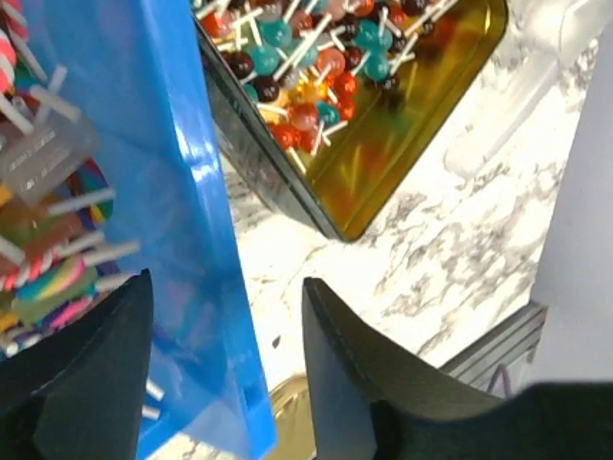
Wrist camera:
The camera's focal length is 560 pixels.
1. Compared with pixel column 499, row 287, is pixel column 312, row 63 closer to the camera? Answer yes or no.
yes
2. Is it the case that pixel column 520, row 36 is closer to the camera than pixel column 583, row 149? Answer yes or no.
yes
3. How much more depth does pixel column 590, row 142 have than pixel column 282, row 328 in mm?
297 mm
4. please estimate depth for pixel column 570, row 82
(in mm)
587 mm
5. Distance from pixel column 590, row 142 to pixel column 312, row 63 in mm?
500 mm
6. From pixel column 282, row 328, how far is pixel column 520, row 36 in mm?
308 mm
